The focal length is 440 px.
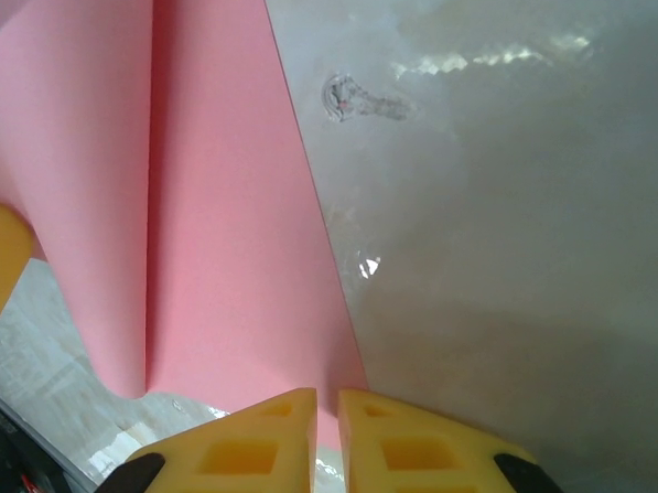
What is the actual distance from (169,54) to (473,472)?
0.276 feet

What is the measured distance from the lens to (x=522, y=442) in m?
0.067

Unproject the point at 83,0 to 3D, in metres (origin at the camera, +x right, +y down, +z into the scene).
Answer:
(-0.037, -0.037, 0.065)

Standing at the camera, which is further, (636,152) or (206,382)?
(206,382)

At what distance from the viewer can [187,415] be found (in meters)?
0.142

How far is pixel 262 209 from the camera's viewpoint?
82mm

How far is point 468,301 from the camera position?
0.209ft

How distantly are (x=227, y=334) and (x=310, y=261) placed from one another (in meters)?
0.038

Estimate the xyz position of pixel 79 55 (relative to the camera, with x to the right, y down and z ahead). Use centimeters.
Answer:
(-4.1, -3.1, 7.0)

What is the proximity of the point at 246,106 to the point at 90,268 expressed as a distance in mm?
56

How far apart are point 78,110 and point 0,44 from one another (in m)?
0.015

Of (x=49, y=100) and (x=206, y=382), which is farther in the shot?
(x=206, y=382)

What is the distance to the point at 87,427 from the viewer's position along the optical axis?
9.11 inches

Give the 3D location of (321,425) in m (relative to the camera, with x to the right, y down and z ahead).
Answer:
(-0.002, 0.040, 0.097)

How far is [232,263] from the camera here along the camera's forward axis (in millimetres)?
93

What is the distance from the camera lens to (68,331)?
18.7 centimetres

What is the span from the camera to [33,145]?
8.0 centimetres

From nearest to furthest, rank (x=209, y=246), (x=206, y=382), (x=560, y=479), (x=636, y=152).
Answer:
(x=636, y=152) → (x=560, y=479) → (x=209, y=246) → (x=206, y=382)

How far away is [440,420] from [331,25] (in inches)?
2.55

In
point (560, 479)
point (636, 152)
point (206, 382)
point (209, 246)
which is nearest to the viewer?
point (636, 152)

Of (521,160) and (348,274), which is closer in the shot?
(521,160)

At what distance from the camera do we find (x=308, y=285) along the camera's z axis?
83mm

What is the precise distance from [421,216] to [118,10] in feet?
0.187
